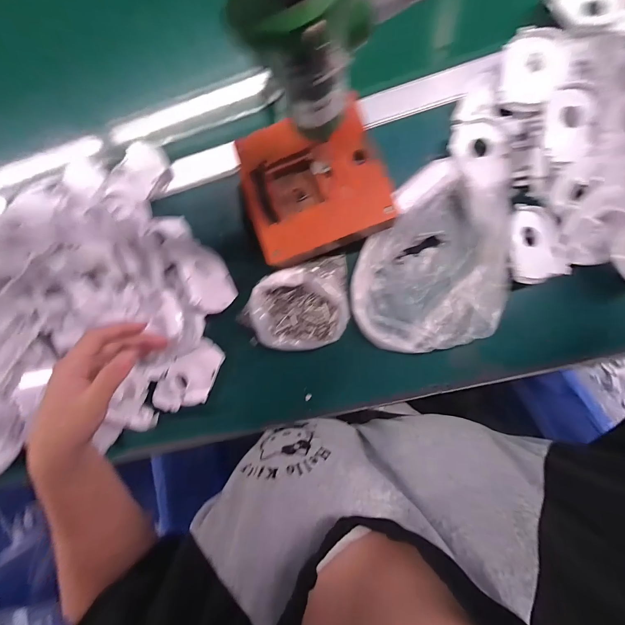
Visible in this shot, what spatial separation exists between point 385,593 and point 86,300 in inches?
15.06

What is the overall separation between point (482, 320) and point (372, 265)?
136 mm

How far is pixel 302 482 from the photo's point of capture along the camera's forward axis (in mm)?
271

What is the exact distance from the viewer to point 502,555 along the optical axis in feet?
0.641

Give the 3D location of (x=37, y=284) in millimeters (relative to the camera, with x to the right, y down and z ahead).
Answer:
(-324, -35, 363)

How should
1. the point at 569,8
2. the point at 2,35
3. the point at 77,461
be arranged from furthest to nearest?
1. the point at 2,35
2. the point at 569,8
3. the point at 77,461

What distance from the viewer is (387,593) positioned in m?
0.203

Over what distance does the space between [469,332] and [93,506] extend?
412 millimetres

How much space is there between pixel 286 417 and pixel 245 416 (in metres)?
0.058

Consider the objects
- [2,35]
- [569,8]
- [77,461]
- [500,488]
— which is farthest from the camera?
[2,35]

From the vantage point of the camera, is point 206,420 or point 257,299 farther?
point 206,420

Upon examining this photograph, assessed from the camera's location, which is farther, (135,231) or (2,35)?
(2,35)

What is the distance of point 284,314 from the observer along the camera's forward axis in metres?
0.394

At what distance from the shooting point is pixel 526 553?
19.2 cm

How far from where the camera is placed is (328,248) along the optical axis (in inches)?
14.84

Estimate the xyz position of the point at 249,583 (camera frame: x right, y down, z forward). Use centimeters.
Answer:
(-4.0, 17.0, 20.6)

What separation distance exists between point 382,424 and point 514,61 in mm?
436

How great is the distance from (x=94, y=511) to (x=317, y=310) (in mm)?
293

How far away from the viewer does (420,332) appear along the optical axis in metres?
0.377

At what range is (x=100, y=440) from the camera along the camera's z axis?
1.258 feet

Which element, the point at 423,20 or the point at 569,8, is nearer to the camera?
the point at 569,8

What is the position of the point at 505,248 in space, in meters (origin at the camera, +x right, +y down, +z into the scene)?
(0.210, -0.072, 0.339)

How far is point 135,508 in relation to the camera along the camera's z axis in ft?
1.088
